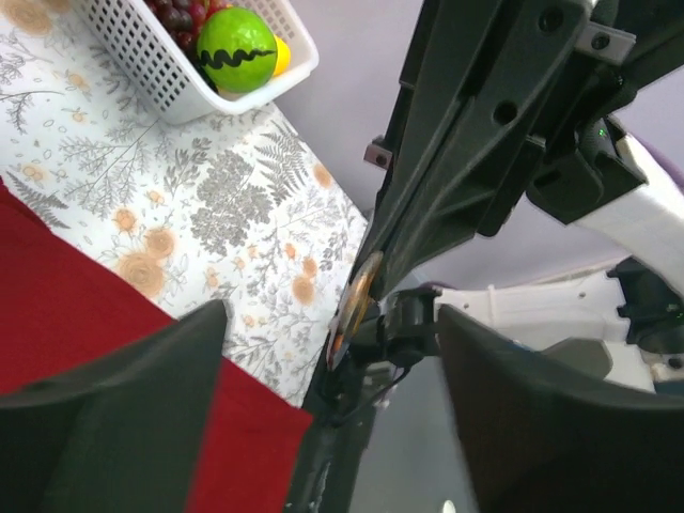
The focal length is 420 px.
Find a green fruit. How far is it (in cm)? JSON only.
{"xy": [236, 43], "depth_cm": 41.0}
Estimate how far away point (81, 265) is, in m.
0.349
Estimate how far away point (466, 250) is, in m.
0.804
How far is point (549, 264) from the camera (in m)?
0.780
